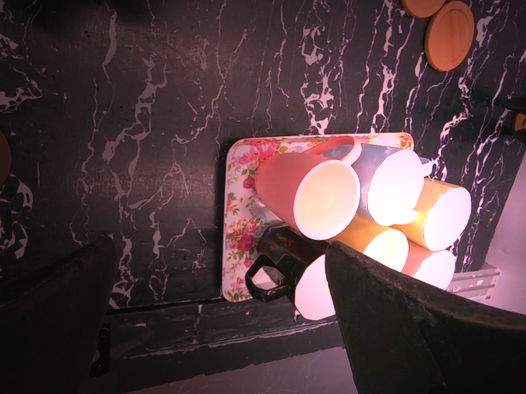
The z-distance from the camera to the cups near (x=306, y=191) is three hundred forty-two millimetres.
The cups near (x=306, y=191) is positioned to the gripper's right.
